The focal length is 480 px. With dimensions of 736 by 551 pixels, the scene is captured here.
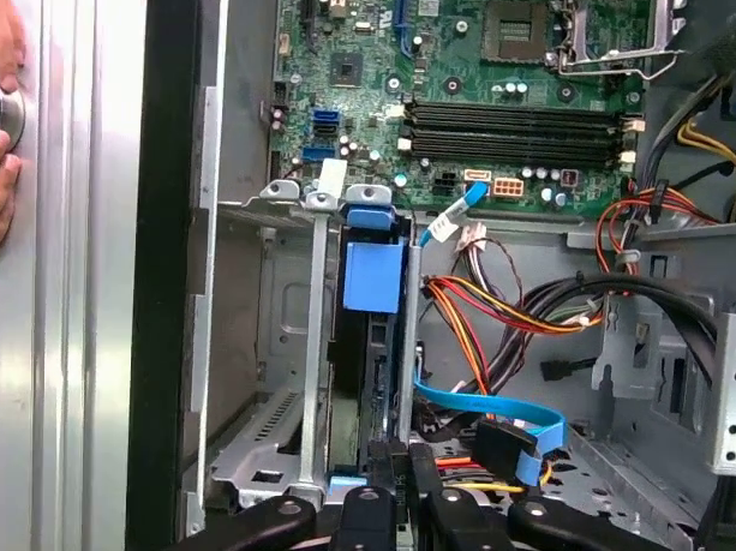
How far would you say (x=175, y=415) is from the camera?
0.172 m

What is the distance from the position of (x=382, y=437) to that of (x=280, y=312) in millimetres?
172

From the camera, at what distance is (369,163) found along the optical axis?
322 millimetres

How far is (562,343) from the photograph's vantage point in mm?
335

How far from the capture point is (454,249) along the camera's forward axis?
33.1 centimetres

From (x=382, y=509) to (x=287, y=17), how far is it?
0.320m

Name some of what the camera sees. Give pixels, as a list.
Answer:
- loose blue cable [488,403]

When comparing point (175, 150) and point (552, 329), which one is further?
point (552, 329)

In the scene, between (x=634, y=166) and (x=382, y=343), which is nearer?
(x=382, y=343)

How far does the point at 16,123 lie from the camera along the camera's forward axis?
13.62 inches

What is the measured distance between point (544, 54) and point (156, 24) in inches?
9.74

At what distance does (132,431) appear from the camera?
173 millimetres

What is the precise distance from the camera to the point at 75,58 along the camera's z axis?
0.347 meters

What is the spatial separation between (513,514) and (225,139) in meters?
0.223

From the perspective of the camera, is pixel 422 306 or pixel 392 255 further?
pixel 422 306

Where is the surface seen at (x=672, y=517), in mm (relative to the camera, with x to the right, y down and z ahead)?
(145, 115, 221)

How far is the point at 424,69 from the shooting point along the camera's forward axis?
1.045 ft

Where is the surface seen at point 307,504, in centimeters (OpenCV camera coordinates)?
(-1.4, 5.2, 10.6)
